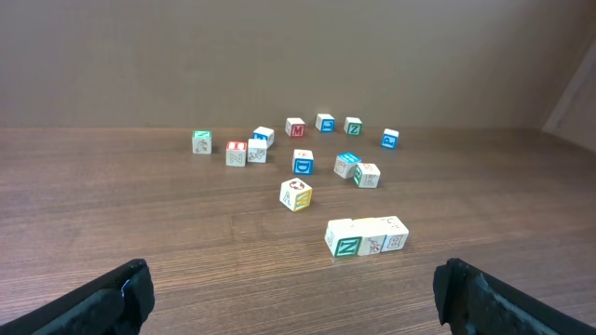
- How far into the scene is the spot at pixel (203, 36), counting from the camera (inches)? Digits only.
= 20.7
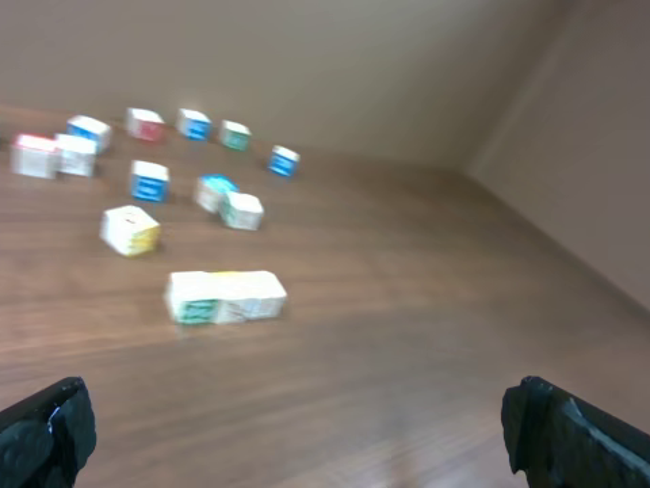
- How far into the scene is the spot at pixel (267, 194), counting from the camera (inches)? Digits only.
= 23.0
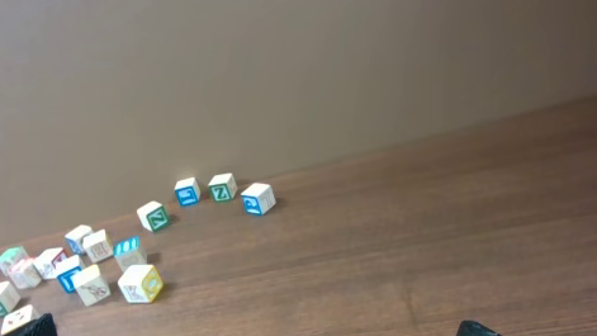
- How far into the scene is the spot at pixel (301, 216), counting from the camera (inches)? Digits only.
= 20.0
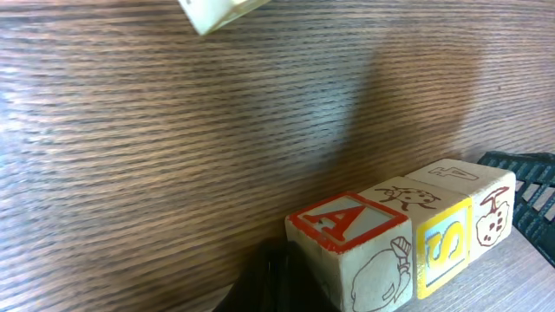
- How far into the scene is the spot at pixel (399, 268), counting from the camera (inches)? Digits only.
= 3.3
